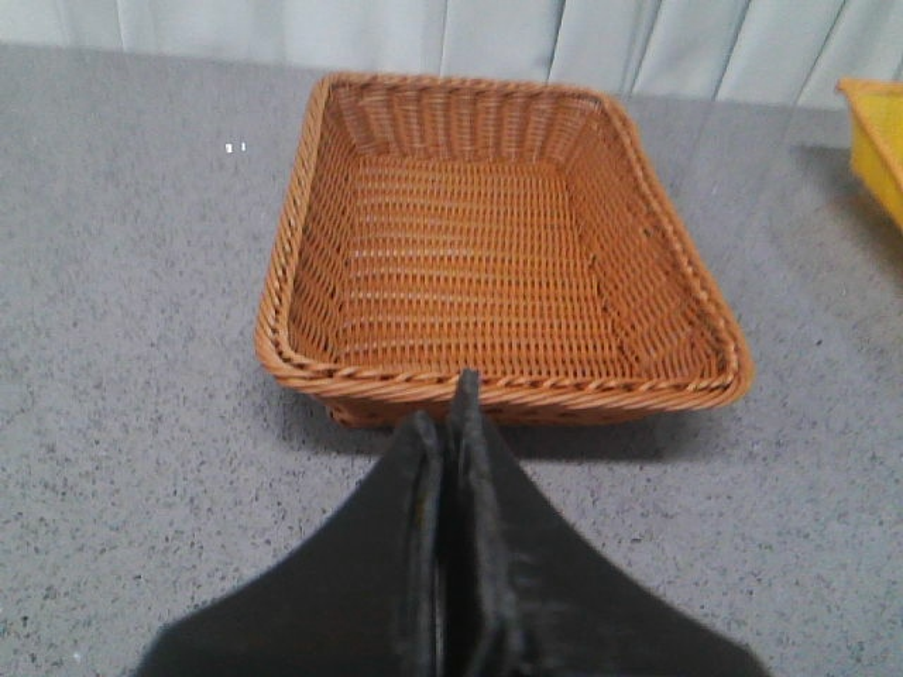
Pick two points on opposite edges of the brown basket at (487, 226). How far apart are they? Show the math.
True span: about 24.3 cm
Edge pixels: (274, 249), (694, 249)
Apparent span = 694 - 274 = 420 px
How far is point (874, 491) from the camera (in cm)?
37.5
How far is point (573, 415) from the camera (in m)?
0.356
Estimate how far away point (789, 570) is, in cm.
33.3
